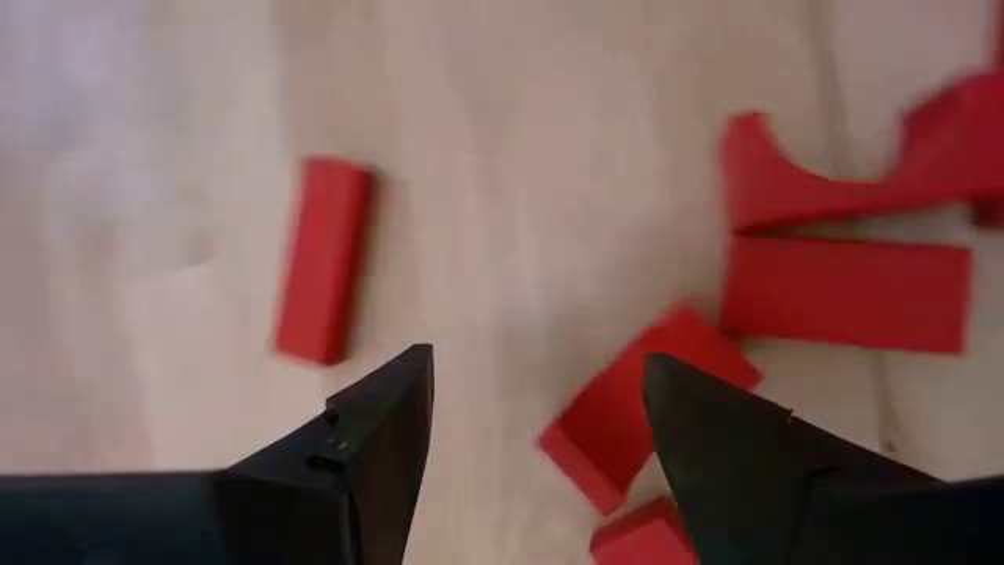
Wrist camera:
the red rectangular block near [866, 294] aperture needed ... 0.03 m
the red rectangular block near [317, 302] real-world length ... 0.07 m
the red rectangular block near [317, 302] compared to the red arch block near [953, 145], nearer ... the red arch block
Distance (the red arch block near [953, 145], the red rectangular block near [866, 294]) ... 0.04 m
